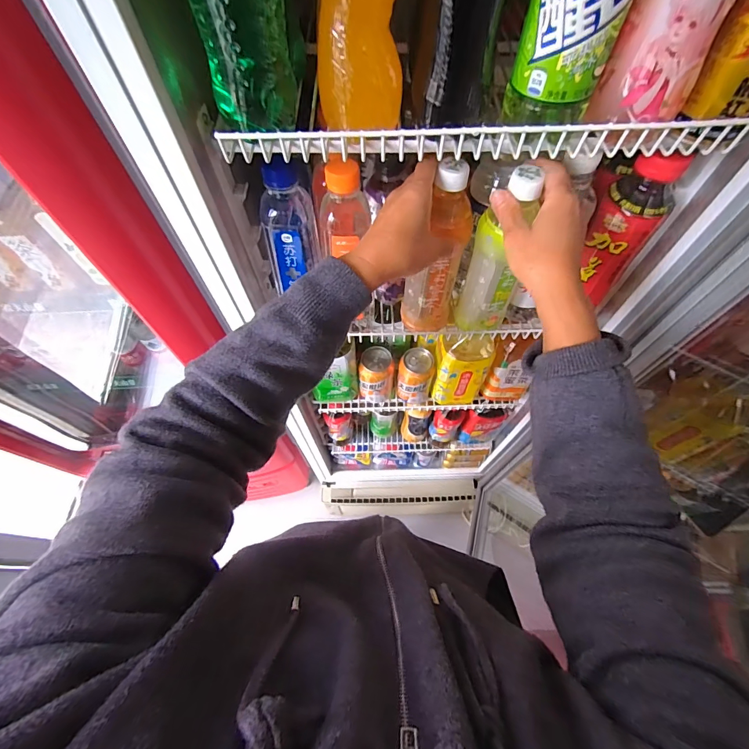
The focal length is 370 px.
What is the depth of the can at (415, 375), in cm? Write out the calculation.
Endpoints: (419, 346), (411, 404)
Actual size: about 10.7 cm
Size in pixels = sqrt((419 - 411)^2 + (404 - 346)^2) = 59 px
Depth = focal length * actual size / size in pixels = 370 * 10.7 / 59 = 67.1 cm
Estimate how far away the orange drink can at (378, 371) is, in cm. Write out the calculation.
Endpoints: (376, 346), (376, 403)
Actual size: about 10.7 cm
Size in pixels = 403 - 346 = 57 px
Depth = focal length * actual size / size in pixels = 370 * 10.7 / 57 = 69.5 cm
